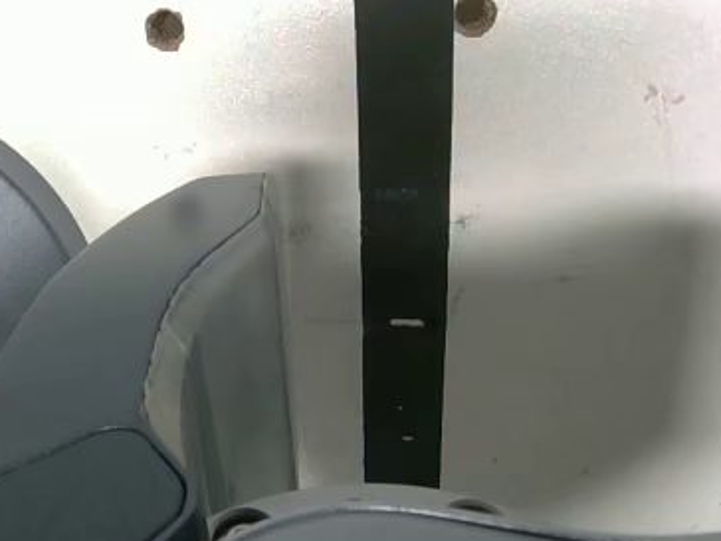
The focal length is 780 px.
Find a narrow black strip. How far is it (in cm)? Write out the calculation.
Position in the image: (405, 211)
Opposite edges: (361, 226), (448, 226)
Size in pixels = 448 - 361 = 87 px
Real size ≈ 2.0 cm
Depth = focal length × real size / size in pixels = 780 × 2.0 / 87 = 17.9 cm
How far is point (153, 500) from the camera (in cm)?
6.8
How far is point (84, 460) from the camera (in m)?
0.072
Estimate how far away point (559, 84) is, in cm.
15.9
